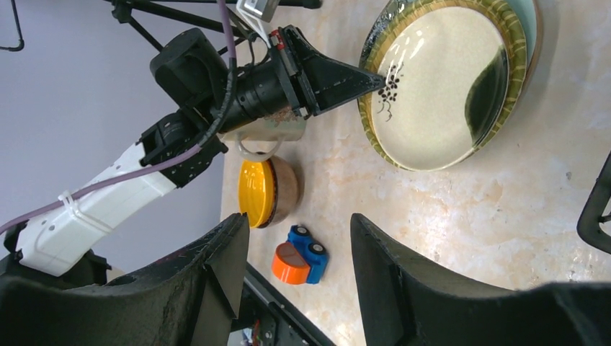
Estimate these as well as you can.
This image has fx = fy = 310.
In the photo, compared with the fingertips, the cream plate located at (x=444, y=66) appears higher.
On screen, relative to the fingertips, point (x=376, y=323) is lower.
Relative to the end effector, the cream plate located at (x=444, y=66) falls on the right.
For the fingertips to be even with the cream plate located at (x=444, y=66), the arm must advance 196 millimeters.
